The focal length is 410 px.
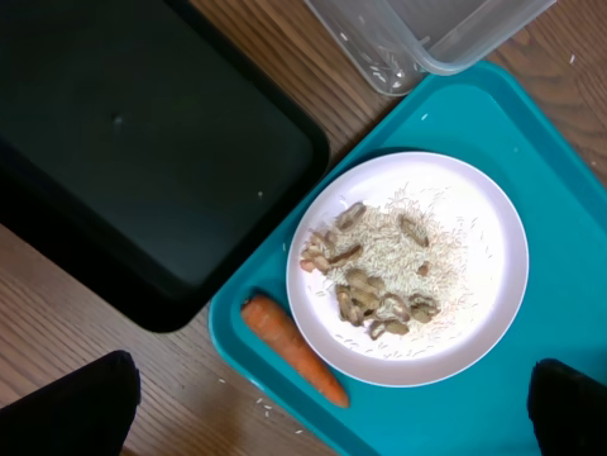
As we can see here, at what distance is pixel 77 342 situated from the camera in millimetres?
338

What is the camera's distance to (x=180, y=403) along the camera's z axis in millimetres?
350

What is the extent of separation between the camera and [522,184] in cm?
31.1

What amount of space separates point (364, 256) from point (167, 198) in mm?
153

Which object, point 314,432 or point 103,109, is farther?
point 314,432

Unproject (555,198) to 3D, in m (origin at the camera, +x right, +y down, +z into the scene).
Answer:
(0.202, -0.024, 0.313)

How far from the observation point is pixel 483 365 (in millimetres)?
343

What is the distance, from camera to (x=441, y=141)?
30.4cm

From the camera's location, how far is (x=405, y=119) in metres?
0.30

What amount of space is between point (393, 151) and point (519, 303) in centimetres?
15.6

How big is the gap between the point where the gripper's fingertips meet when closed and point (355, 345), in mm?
250

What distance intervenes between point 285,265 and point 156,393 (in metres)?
0.15

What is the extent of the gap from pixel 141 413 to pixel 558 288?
1.202 ft

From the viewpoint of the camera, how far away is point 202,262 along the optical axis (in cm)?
32.4

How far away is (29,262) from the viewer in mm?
325

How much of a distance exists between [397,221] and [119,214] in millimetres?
208

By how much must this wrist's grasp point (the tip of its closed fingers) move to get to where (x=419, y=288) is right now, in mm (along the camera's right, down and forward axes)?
(83, 12, 216)

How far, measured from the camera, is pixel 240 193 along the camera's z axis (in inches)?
12.28

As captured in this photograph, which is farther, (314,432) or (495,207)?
(314,432)

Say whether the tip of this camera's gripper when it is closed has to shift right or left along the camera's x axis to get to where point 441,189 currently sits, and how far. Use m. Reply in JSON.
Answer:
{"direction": "right", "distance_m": 0.100}

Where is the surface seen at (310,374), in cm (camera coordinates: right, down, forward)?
(0.6, 11.6, 32.5)

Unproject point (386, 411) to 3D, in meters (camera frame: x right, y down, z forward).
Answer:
(0.073, 0.159, 0.352)

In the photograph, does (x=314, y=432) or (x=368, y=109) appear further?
(x=314, y=432)

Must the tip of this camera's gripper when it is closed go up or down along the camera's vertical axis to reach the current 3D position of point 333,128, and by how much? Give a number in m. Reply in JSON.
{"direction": "up", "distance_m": 0.108}
